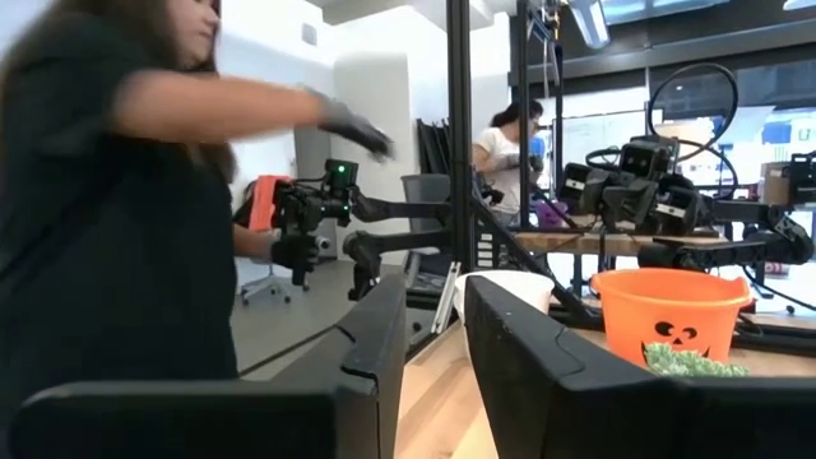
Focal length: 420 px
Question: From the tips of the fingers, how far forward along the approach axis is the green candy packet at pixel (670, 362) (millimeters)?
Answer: 146

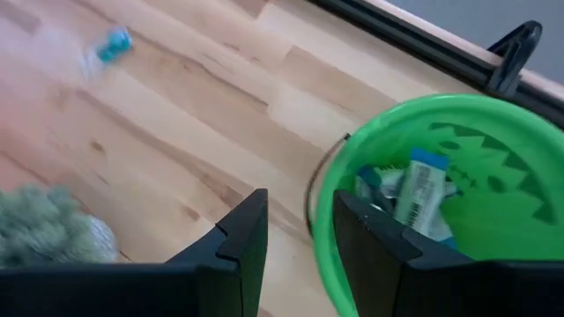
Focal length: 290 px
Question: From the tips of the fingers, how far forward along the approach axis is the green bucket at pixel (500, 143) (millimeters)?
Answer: 90

